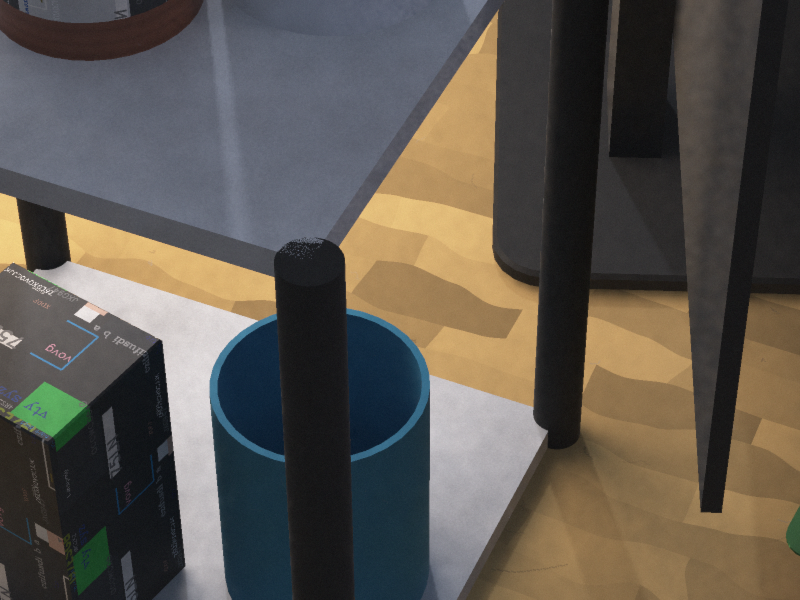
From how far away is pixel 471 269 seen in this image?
3.734 ft

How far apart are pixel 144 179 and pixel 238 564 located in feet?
0.861

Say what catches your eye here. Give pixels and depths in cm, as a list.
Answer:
- mug (376, 472): 90.5 cm

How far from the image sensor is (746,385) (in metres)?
1.084

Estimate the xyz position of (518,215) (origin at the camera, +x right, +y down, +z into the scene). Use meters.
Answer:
(0.055, -0.039, 1.149)

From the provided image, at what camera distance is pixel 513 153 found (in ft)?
3.875

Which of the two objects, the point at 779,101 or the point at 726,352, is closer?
the point at 726,352

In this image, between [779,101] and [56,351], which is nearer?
[56,351]

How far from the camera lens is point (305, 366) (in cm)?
72.6

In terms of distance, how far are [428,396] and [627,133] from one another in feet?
0.956

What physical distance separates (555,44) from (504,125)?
0.285 metres

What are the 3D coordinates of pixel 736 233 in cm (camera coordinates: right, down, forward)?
(11.4, -2.2, 83.6)

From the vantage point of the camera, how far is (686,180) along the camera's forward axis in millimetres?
1044

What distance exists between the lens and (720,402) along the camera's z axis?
894 millimetres

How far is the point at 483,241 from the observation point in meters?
1.152

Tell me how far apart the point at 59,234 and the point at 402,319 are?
15.9 cm

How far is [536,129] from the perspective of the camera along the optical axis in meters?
1.194

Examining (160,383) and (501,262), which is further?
(501,262)
